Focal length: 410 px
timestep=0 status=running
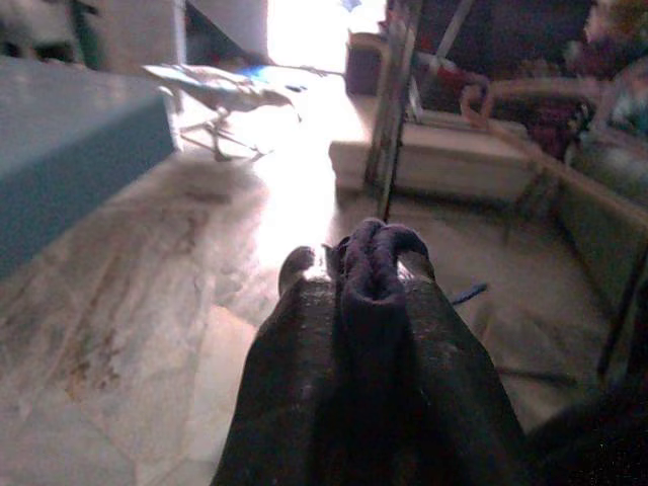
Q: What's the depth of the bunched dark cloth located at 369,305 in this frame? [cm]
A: ~6.1 centimeters.
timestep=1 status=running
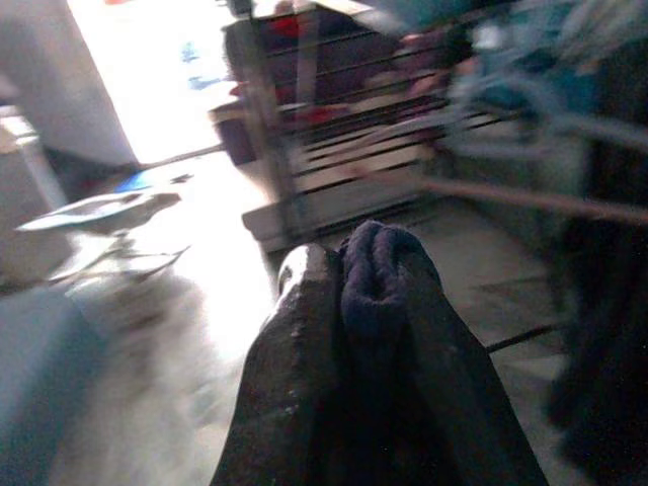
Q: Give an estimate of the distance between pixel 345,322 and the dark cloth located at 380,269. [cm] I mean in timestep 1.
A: ~1.4 centimeters.
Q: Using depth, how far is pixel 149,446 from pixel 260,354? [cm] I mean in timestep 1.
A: ~100.5 centimeters.
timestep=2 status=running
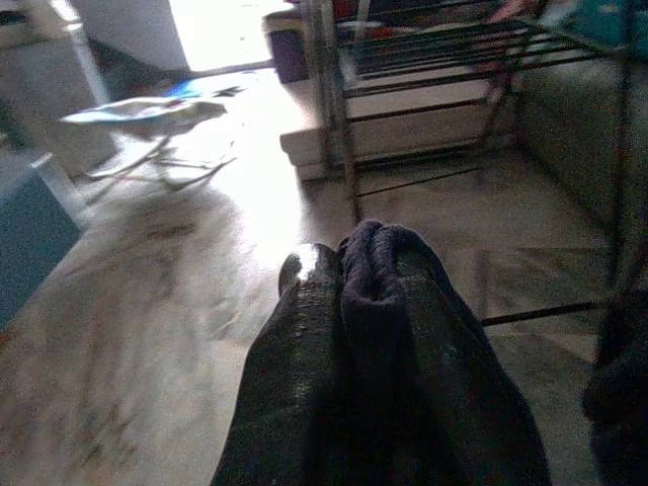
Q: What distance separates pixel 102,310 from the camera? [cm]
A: ~103.6 centimeters.
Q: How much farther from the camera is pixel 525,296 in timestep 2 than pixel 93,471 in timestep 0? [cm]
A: 23.5 centimeters.
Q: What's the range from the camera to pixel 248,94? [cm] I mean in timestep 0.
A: ~148.9 centimeters.
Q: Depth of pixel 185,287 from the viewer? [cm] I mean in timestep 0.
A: ~103.0 centimeters.
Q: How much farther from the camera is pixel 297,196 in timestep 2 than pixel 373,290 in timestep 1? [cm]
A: 128.6 centimeters.
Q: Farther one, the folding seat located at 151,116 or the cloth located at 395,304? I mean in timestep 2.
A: The folding seat.
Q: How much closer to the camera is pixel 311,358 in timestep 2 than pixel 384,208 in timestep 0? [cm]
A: 74.1 centimeters.
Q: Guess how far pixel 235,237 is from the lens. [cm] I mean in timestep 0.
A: ~120.7 centimeters.
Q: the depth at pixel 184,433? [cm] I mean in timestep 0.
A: ~75.2 centimeters.
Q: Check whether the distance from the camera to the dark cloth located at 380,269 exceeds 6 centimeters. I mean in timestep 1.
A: Yes.
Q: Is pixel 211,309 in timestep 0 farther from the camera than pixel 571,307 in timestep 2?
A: Yes.
